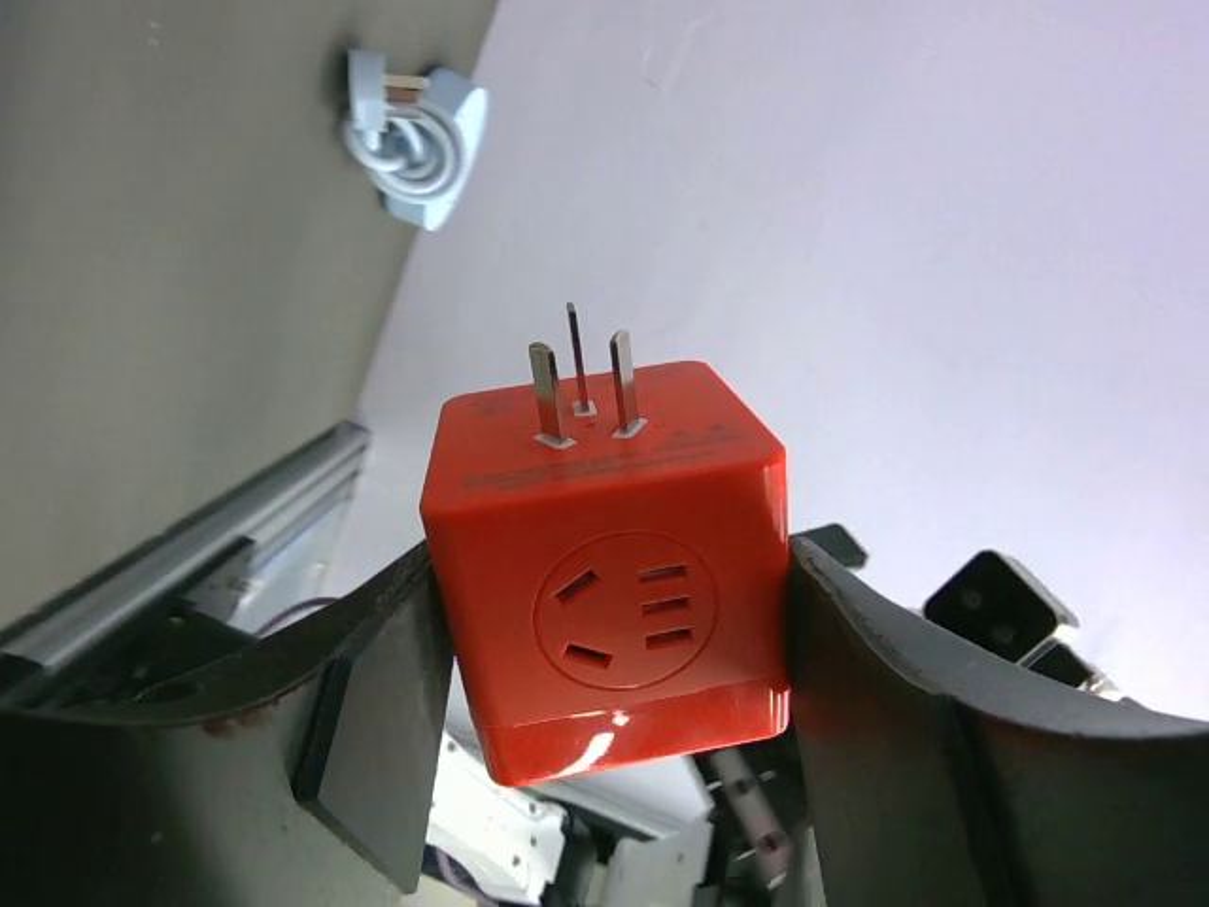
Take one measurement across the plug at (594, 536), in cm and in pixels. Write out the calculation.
Actual size ≈ 5.6 cm
Endpoints: (435, 567), (784, 500)
Size in the image = √((784 − 435)² + (567 − 500)²) = 355 px
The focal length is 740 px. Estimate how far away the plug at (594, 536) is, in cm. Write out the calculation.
Distance from the camera = focal length × actual size ÷ size in the image = 740 × 5.6 ÷ 355 = 11.7 cm
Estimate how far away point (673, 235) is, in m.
0.626
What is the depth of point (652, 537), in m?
0.116
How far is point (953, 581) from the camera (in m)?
0.297
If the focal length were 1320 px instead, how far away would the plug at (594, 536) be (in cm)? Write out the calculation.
Distance from the camera = focal length × actual size ÷ size in the image = 1320 × 5.6 ÷ 355 = 20.8 cm
